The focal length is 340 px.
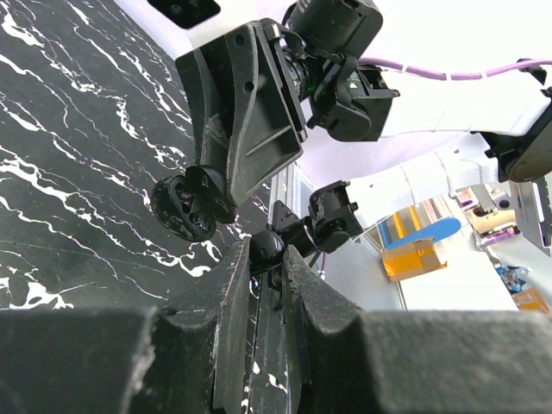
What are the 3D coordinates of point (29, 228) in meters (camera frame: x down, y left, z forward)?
(0.016, 0.203, 0.283)

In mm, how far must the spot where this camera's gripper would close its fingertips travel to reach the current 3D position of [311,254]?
470

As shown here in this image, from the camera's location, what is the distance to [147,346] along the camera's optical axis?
0.03 meters

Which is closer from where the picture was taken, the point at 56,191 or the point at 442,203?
the point at 56,191

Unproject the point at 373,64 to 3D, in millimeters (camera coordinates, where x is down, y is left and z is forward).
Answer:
(-155, -111, 359)

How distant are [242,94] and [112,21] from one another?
43.2cm

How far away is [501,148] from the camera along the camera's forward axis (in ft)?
1.38

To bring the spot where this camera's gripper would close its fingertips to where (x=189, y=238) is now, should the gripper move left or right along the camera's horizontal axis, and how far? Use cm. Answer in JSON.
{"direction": "left", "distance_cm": 5.0}

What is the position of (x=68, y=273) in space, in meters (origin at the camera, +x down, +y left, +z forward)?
(0.056, 0.174, 0.289)

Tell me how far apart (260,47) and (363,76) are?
161 millimetres

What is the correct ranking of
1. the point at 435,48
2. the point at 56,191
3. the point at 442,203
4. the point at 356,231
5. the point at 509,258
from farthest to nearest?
1. the point at 442,203
2. the point at 509,258
3. the point at 435,48
4. the point at 356,231
5. the point at 56,191

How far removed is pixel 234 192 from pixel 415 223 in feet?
8.74

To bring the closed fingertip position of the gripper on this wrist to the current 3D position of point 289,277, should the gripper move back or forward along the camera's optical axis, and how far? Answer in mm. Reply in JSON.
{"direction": "back", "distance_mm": 47}

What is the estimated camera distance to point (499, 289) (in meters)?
2.13

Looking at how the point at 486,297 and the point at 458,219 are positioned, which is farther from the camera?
the point at 458,219

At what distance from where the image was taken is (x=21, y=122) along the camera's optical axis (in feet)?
1.06

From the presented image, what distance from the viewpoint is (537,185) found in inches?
26.56

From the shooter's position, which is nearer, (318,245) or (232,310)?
(232,310)

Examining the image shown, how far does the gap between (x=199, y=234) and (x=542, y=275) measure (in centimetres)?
273.4

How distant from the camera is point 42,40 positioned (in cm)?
39.4

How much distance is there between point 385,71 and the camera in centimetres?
36.6

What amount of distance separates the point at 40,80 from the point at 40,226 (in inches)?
7.08

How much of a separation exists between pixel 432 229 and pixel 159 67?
236.4cm

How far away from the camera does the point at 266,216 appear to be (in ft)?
1.96

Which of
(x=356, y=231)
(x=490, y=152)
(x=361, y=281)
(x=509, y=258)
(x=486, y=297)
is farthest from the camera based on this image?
(x=509, y=258)

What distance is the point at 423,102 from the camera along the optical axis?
35.4cm

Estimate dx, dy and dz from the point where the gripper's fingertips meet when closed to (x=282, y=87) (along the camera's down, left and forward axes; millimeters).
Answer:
(-111, -11, 105)
